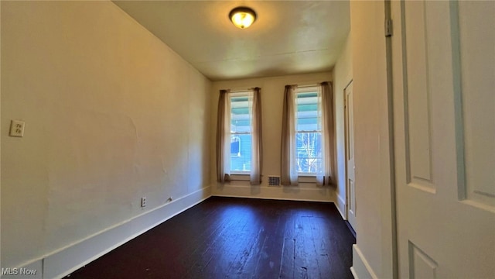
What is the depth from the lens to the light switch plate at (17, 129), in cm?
158.4
